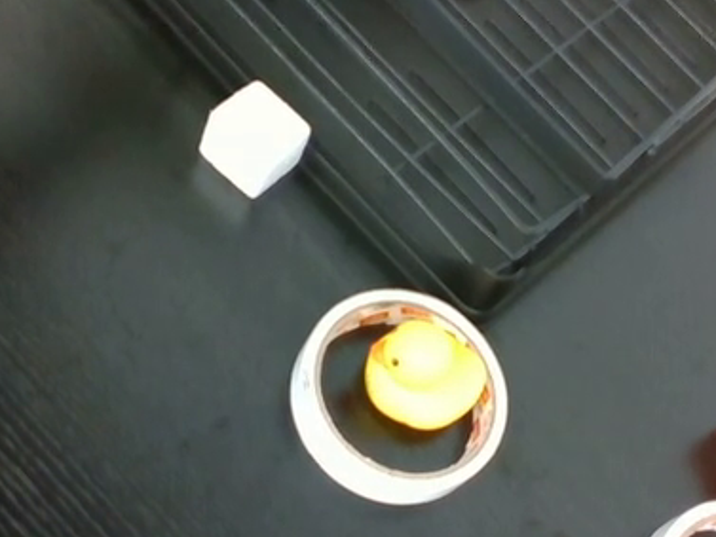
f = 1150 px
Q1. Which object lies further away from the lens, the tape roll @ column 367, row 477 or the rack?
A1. the rack

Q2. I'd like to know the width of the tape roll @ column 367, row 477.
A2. roughly 9.3 cm

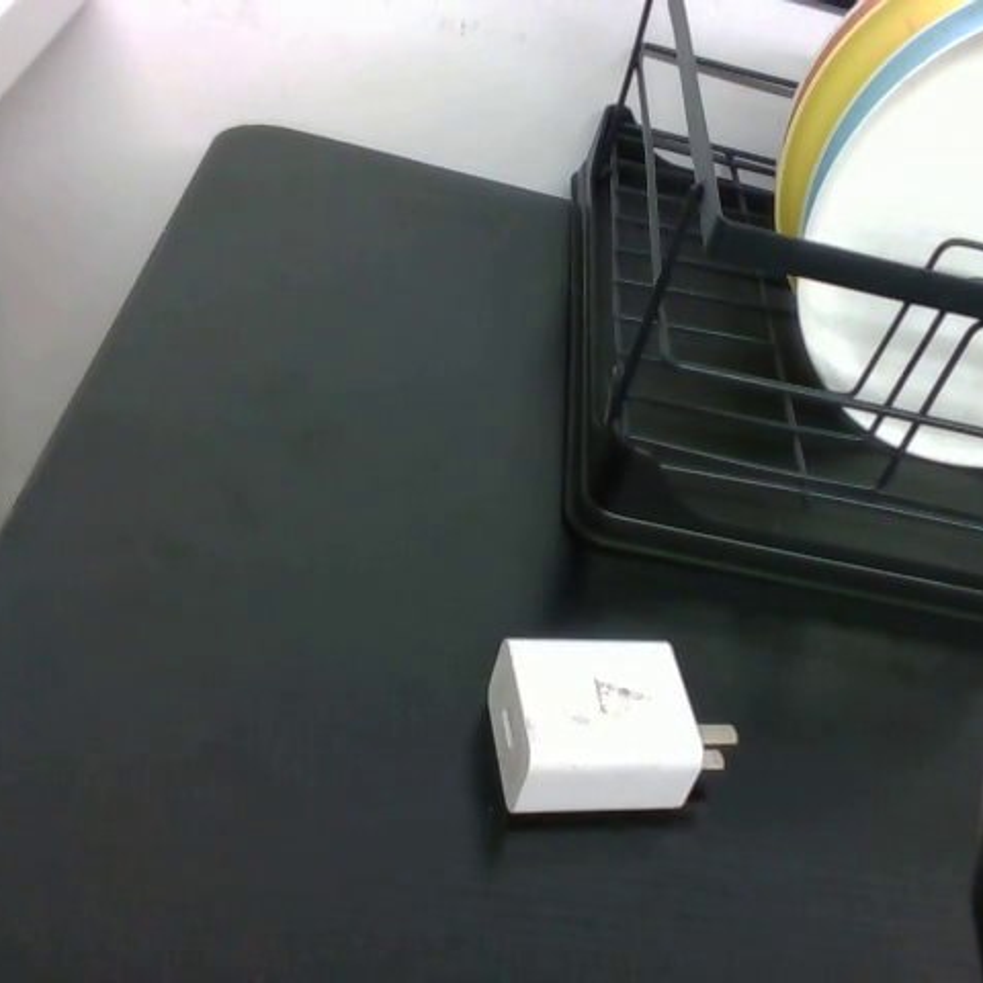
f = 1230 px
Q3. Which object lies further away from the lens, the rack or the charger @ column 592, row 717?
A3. the rack

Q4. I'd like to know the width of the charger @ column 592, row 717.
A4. roughly 5.0 cm

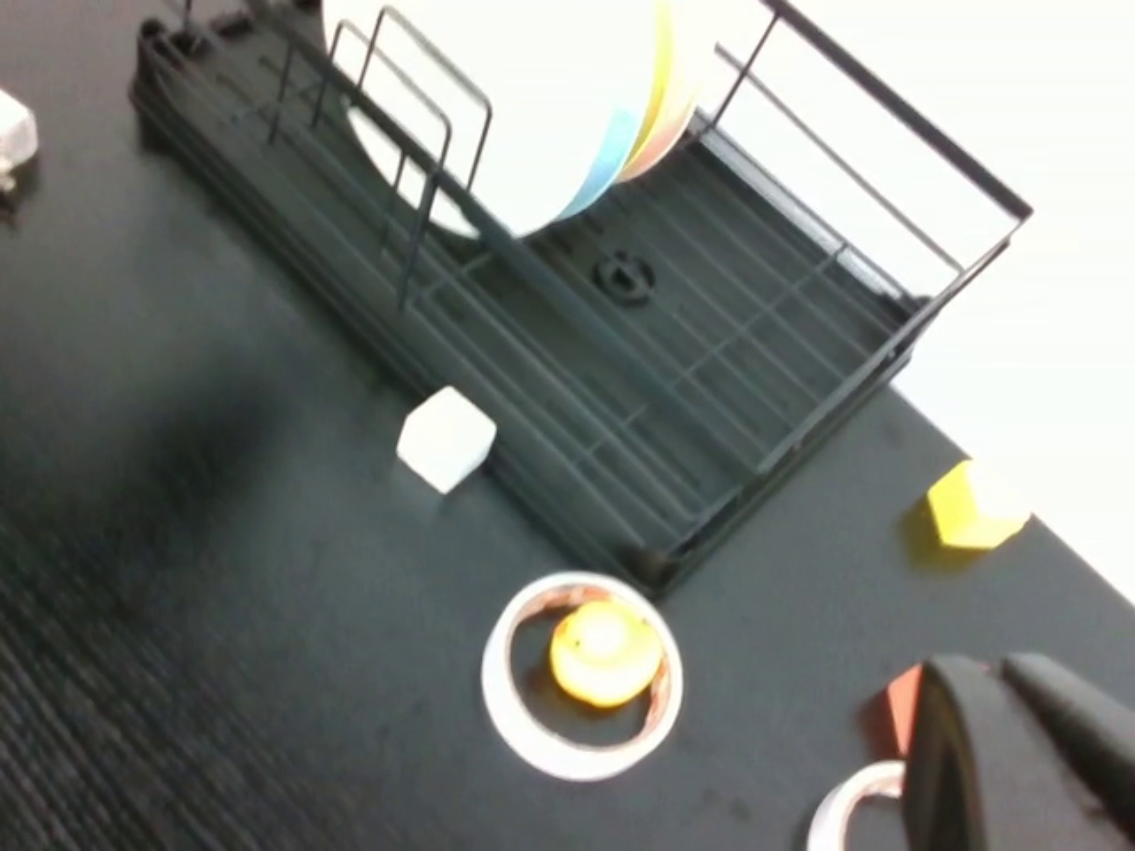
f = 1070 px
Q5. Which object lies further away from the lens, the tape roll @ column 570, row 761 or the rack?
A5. the rack

